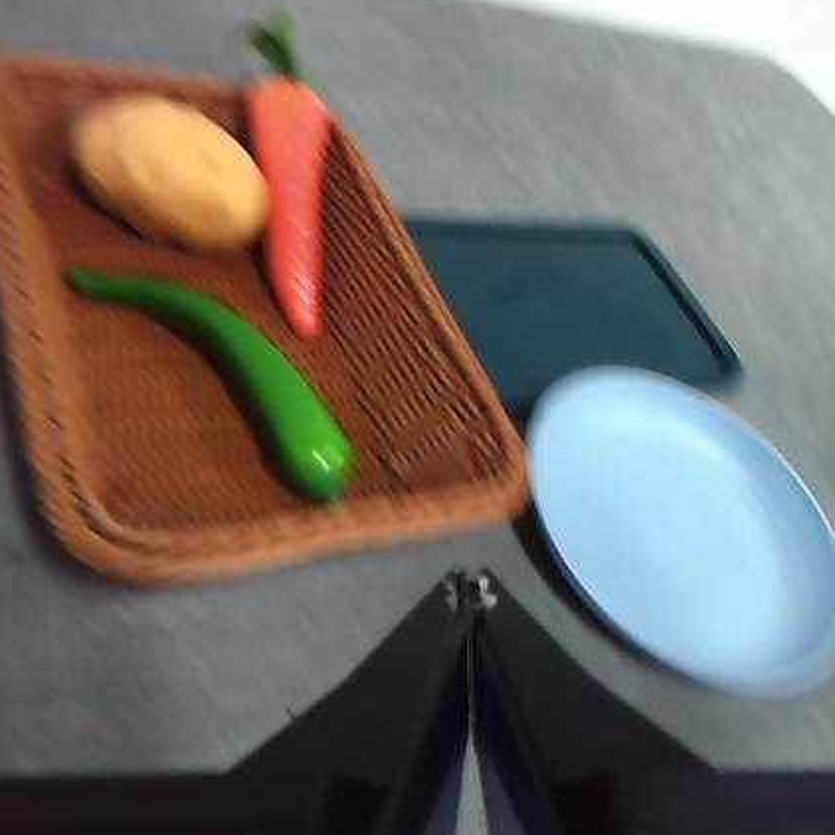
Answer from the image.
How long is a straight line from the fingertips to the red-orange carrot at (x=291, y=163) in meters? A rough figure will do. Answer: 0.38
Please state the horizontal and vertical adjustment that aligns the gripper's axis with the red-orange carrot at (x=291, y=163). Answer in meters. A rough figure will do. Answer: left 0.09 and up 0.03
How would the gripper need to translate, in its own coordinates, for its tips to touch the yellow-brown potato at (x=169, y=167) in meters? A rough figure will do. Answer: left 0.14, up 0.03 and forward 0.32
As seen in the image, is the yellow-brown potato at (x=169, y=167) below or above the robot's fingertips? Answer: above
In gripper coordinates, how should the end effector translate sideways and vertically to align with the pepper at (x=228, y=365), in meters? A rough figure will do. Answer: left 0.11 and down 0.05
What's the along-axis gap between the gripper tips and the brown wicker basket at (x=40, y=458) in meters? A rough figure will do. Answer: 0.16
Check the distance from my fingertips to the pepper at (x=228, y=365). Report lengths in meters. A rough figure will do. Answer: 0.30
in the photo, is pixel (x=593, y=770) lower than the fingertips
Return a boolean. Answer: true
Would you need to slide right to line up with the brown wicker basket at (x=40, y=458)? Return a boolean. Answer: false
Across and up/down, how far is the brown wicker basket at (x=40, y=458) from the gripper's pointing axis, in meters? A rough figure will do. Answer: left 0.14 and down 0.05
